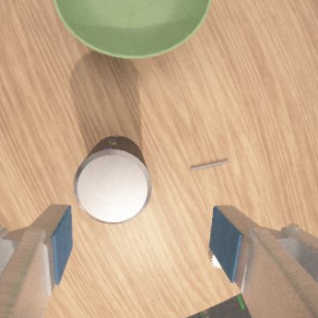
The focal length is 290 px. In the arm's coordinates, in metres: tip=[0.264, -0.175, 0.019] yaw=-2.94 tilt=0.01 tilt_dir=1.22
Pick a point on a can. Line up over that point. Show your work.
Can: pixel (113, 182)
Spot straight below the gripper: (135, 177)
Gap right in the picture ≈ -0.018 m
Gap up in the picture ≈ -0.003 m
Picture right, in the arm's axes = (cos(yaw), sin(yaw)) = (cos(-2.94), sin(-2.94)) = (-0.980, -0.200)
Picture up, in the arm's axes = (-sin(yaw), cos(yaw)) = (0.200, -0.980)
Move = gap right × picture right + gap up × picture up = -0.018 × (-0.980, -0.200) + (-0.003) × (0.200, -0.980) = (0.017, 0.007) m
New position = tip + move = (0.264, -0.175) + (0.017, 0.007) = (0.281, -0.168) m
Distance to move = √(0.017² + 0.007²) = 0.018 m
Lined up already (within 0.02 m)? 0.018 < 0.02, so yes
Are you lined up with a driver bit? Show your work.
Driver bit: pixel (209, 165)
Spot straight below the gripper: (135, 177)
Gap right in the picture ≈ 0.097 m
Gap up in the picture ≈ -0.014 m, after correcting for the viewing angle (in raw pixels, the point is above the landing spot)
Picture right, in the arm's axes = (cos(yaw), sin(yaw)) = (cos(-2.94), sin(-2.94)) = (-0.980, -0.200)
Picture up, in the arm's axes = (-sin(yaw), cos(yaw)) = (0.200, -0.980)
Move = gap right × picture right + gap up × picture up = 0.097 × (-0.980, -0.200) + (-0.014) × (0.200, -0.980) = (-0.098, -0.006) m
New position = tip + move = (0.264, -0.175) + (-0.098, -0.006) = (0.166, -0.181) m
Distance to move = √((-0.098)² + (-0.006)²) = 0.098 m
Lined up (within 0.02 m)? 0.098 ≥ 0.02, so no
